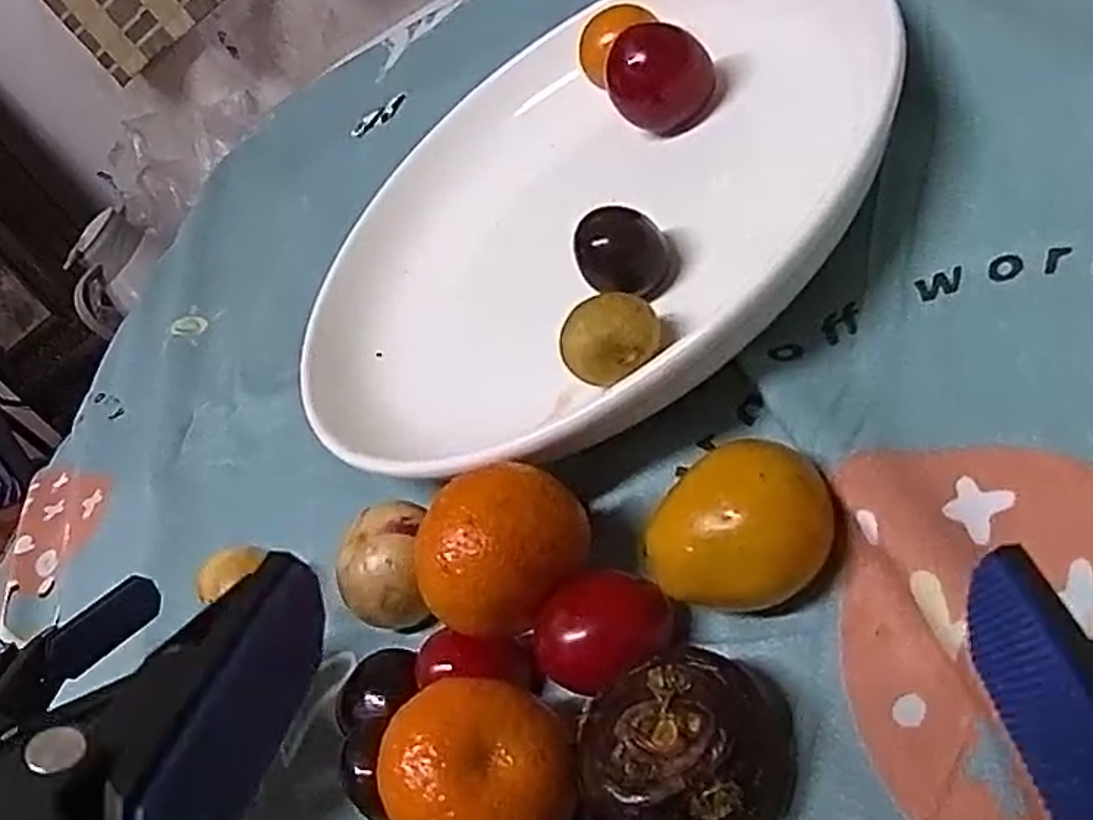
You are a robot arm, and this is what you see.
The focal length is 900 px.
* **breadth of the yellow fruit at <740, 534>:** 36 mm
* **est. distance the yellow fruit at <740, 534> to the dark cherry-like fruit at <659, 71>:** 197 mm
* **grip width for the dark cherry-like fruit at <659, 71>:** 44 mm
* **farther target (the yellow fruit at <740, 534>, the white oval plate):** The white oval plate
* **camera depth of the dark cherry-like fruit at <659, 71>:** 325 mm
